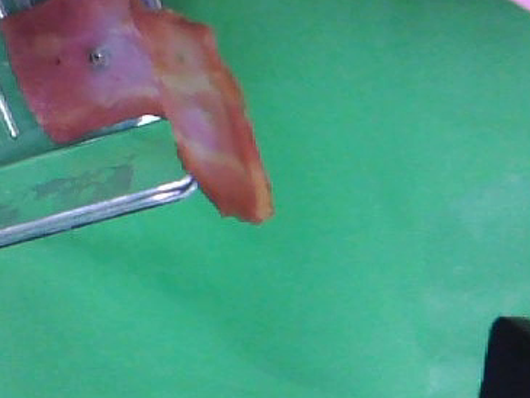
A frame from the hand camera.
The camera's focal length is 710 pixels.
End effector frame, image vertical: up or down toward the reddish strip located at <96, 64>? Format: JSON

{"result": "up"}

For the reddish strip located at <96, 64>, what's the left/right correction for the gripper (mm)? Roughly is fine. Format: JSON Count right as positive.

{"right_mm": -28}

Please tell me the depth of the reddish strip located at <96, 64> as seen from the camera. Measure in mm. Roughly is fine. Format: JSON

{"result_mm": 213}

